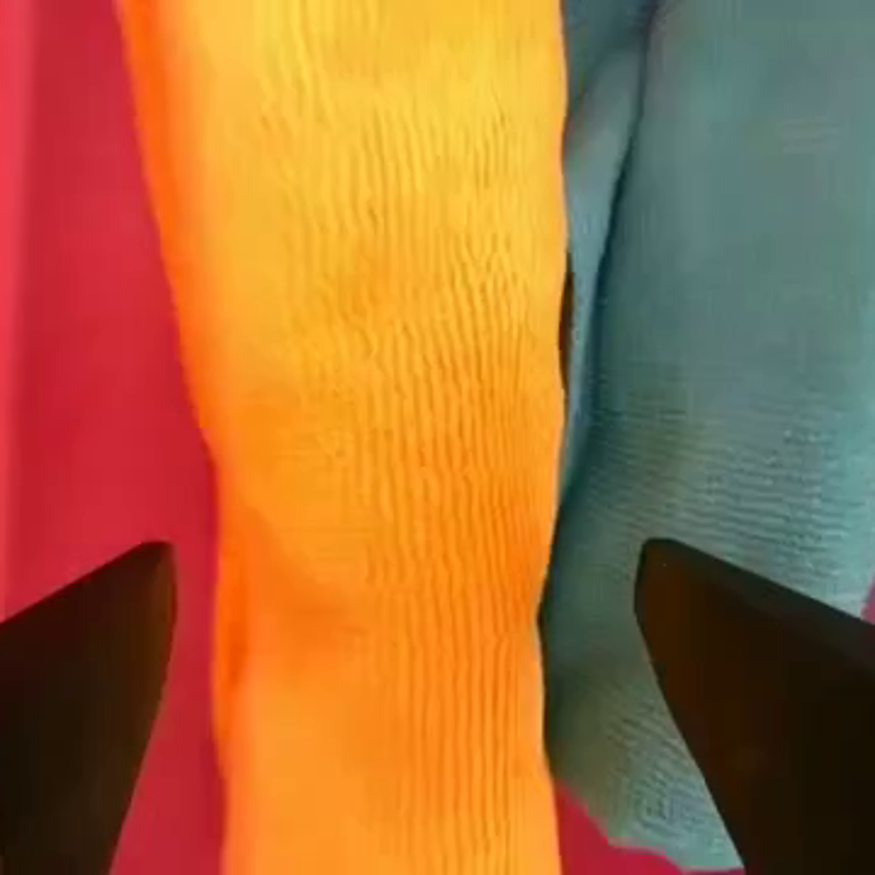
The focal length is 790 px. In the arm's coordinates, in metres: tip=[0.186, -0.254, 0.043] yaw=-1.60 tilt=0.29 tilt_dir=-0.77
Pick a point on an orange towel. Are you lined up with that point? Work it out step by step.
Orange towel: pixel (375, 438)
Where the gripper would land: (395, 582)
Gap right in the picture ≈ -0.007 m
Gap up in the picture ≈ 0.021 m
Picture right, in the arm's axes = (cos(yaw), sin(yaw)) = (cos(-1.60), sin(-1.60)) = (-0.029, -1.000)
Picture up, in the arm's axes = (-sin(yaw), cos(yaw)) = (1.000, -0.029)
Move = gap right × picture right + gap up × picture up = -0.007 × (-0.029, -1.000) + 0.021 × (1.000, -0.029) = (0.021, 0.006) m
New position = tip + move = (0.186, -0.254) + (0.021, 0.006) = (0.207, -0.248) m
Length of the move = √(0.021² + 0.006²) = 0.022 m
Lined up (within 0.02 m)? 0.022 ≥ 0.02, so no
